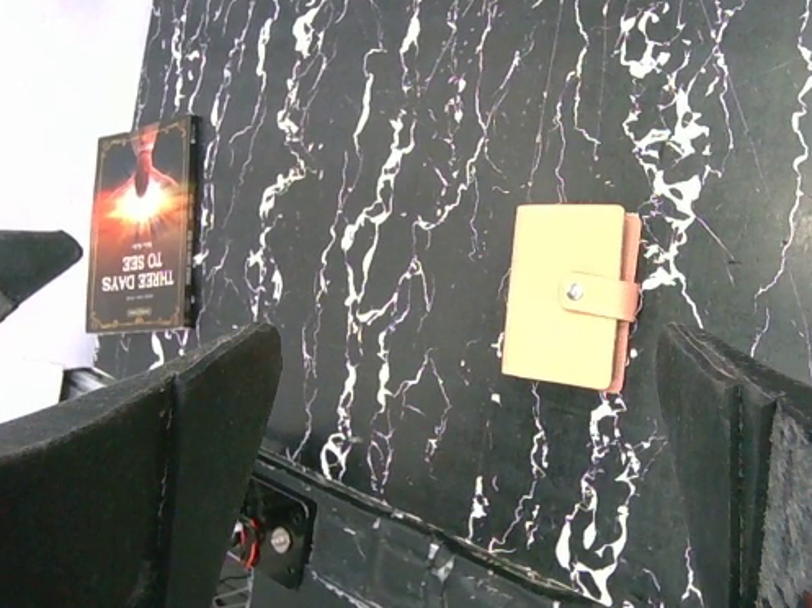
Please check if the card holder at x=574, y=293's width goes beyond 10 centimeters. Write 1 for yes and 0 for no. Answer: 0
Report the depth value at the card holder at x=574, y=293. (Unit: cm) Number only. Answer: 37.0
